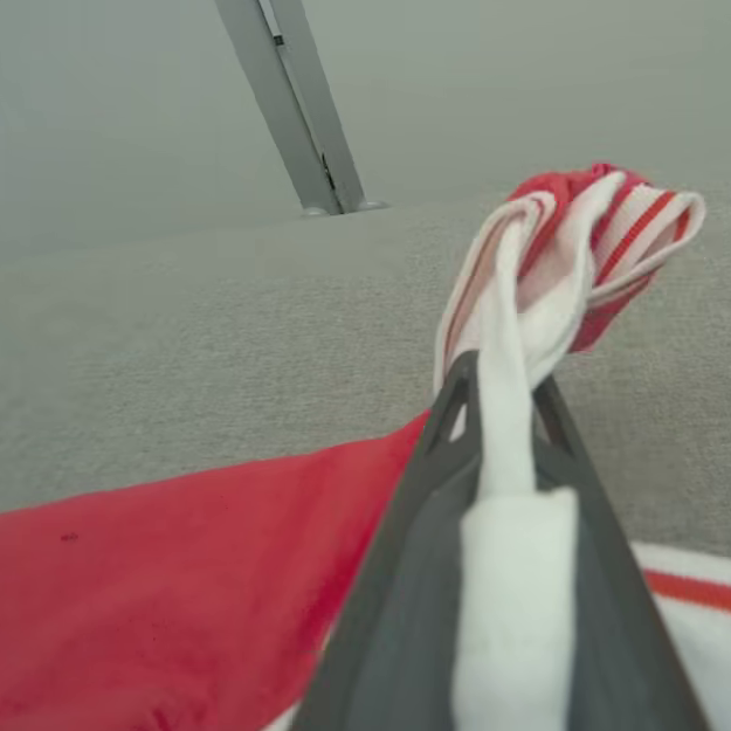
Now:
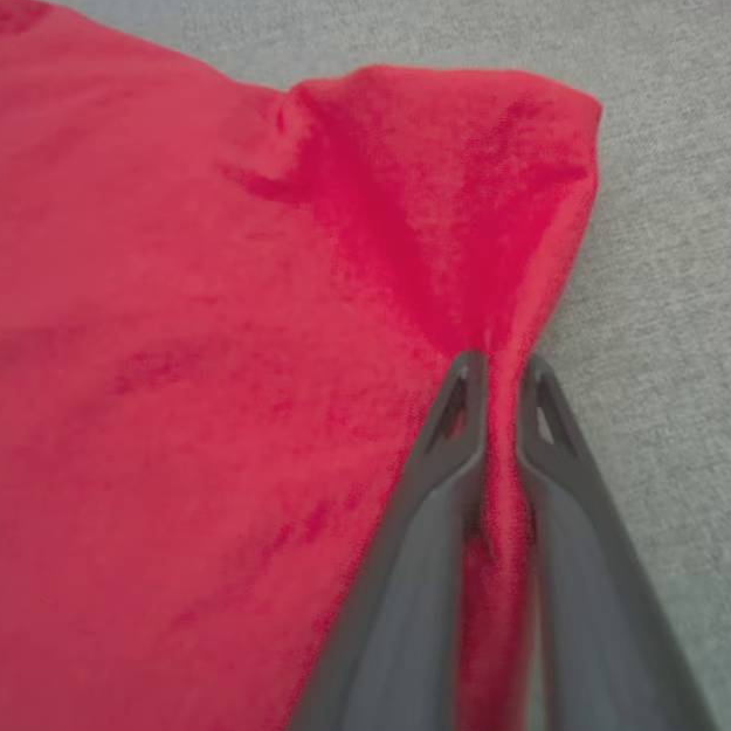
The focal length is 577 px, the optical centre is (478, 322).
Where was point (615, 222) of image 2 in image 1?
out of view
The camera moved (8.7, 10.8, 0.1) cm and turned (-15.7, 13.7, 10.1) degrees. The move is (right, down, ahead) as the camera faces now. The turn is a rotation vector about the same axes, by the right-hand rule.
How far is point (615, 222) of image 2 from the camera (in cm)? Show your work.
Match in image 1: out of view, so can't triangulate
Depth ~ 12.1 cm
